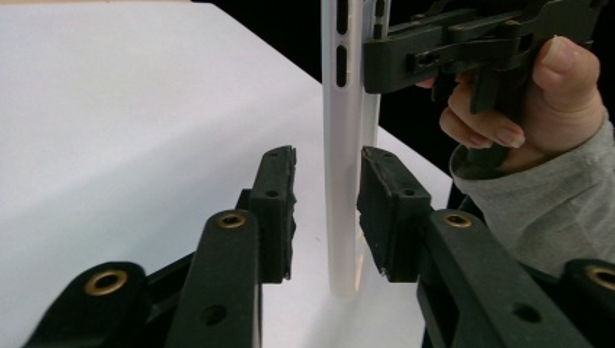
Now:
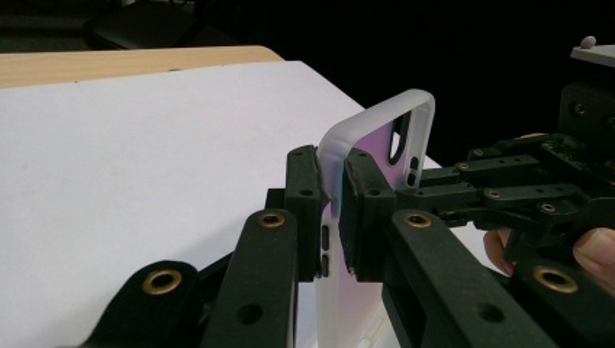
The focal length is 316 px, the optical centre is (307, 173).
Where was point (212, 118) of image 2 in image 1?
[95, 67]
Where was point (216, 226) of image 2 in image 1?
[106, 203]
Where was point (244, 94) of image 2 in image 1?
[139, 39]
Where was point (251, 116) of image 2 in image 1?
[150, 66]
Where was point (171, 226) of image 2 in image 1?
[36, 209]
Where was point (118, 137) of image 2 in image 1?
out of view
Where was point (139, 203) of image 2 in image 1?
out of view
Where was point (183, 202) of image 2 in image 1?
[54, 175]
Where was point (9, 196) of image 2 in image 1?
out of view
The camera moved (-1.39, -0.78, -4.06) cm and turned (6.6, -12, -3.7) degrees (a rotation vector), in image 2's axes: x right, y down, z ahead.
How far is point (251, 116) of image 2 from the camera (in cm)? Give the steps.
Same point in image 1: (150, 66)
Lens distortion: small
With the camera's turn undone = (150, 66) rotated by (-6.6, 12, 3.7) degrees = (234, 105)
Parallax in x = 234 - 251 = -17 px
Pixels from centre = 234 - 307 = -73 px
Depth = (focal length * move right - pixels from centre * move ahead) / parallax = (316 * (-1.39) - (-73) * (-4.06)) / (-17) = (-439.24 - 296.38) / (-17) = -735.62 / (-17) = 43.3 cm
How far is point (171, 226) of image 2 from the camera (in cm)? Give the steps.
Same point in image 1: (36, 209)
Lens distortion: small
With the camera's turn undone = (36, 209) rotated by (-6.6, 12, 3.7) degrees = (129, 225)
Parallax in x = 129 - 171 = -42 px
Pixels from centre = 129 - 307 = -178 px
Depth = (focal length * move right - pixels from centre * move ahead) / parallax = (316 * (-1.39) - (-178) * (-4.06)) / (-42) = (-439.24 - 722.68) / (-42) = -1161.92 / (-42) = 27.7 cm
